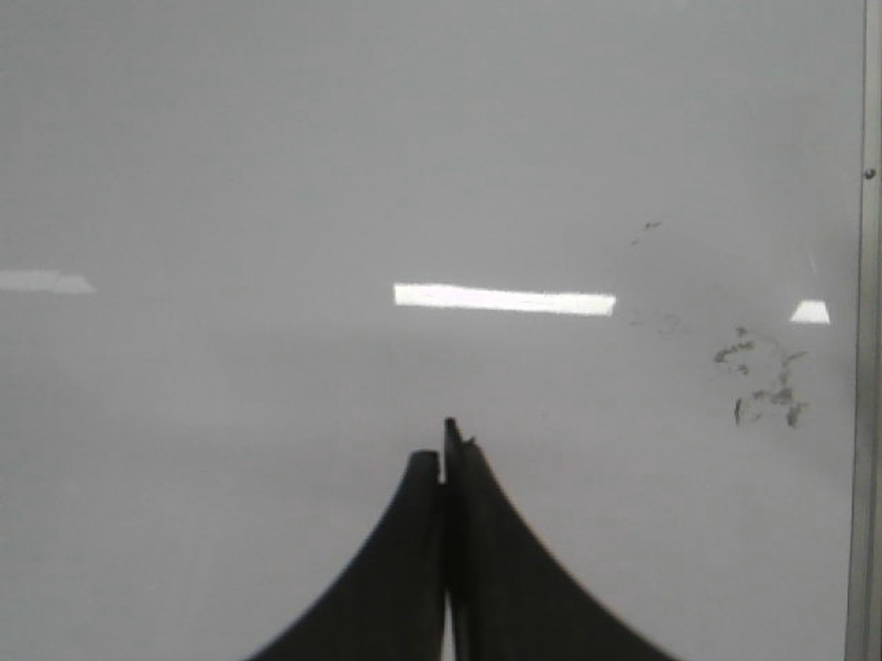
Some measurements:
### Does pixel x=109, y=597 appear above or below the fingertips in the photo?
below

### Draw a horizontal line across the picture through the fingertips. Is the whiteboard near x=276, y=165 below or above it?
above

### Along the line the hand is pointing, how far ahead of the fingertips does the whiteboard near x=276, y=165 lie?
30.4 centimeters

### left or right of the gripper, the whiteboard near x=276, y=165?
left

